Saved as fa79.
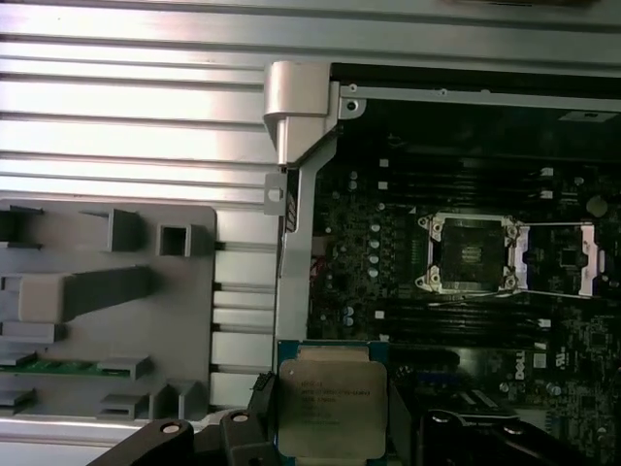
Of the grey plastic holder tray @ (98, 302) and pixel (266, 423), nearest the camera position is pixel (266, 423).
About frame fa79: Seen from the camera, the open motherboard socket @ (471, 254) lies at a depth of 355 millimeters.
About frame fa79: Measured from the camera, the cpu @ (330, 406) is 150 millimeters away.
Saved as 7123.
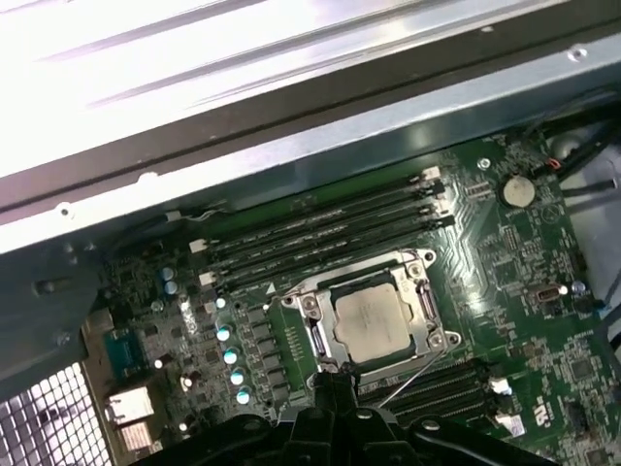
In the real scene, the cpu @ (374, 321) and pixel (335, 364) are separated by 37 millimeters, point to point.
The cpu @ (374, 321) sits 241 millimeters from the camera.
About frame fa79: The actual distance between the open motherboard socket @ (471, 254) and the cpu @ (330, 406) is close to 254 millimeters.
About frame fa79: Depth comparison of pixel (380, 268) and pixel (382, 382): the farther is pixel (380, 268).
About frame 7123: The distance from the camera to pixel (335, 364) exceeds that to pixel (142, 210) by 143 millimeters.
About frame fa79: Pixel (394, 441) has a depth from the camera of 138 millimeters.
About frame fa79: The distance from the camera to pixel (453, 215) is 357 millimeters.
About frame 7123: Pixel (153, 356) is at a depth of 250 millimeters.
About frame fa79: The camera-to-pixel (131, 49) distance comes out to 385 millimeters.
